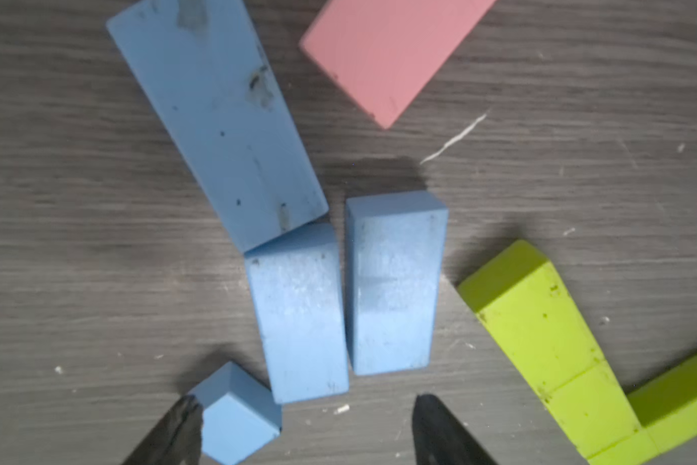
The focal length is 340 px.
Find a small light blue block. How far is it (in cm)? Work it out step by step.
Location: (294, 266)
Endpoints: (258, 321), (342, 305)
Apparent span = √((342 - 258)² + (321 - 305)²) = 86 px
Physical span ≈ 2.6 cm
Depth = focal length · physical span / apparent span = 340 · 2.6 / 86 = 10.3 cm
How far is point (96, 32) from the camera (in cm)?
8.2
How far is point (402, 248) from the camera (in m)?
0.10
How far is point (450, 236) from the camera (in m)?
0.12
